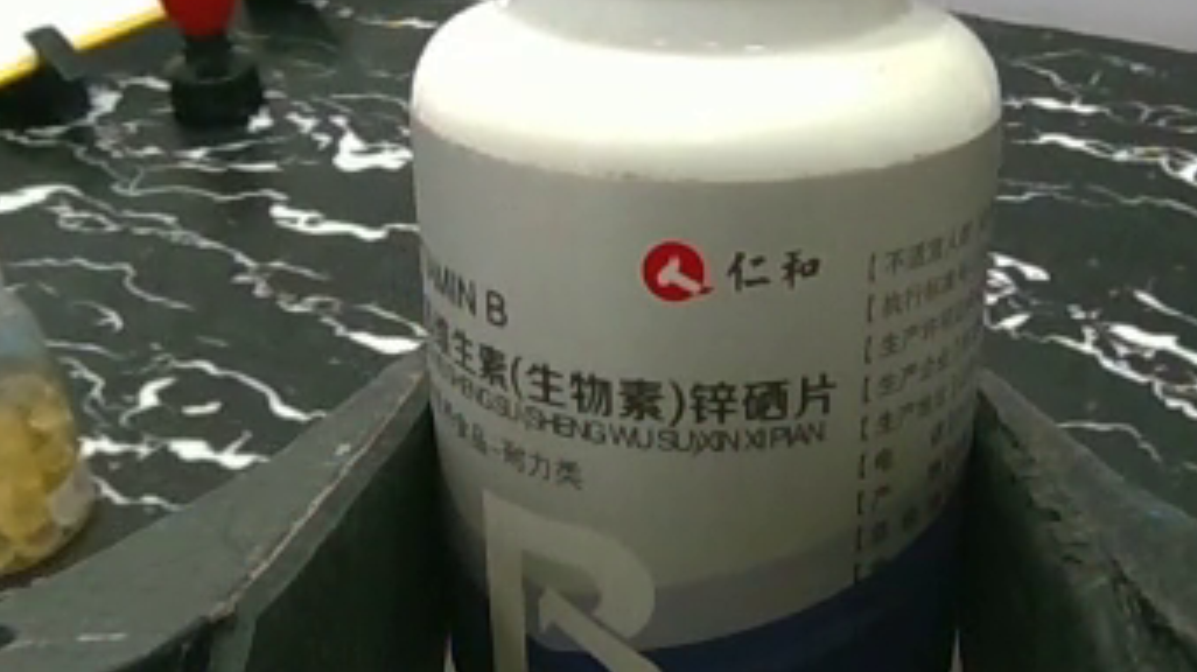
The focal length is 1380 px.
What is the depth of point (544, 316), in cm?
10.4
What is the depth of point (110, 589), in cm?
8.7
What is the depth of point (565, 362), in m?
0.104
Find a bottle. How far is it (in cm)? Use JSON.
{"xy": [701, 152], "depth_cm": 9.6}
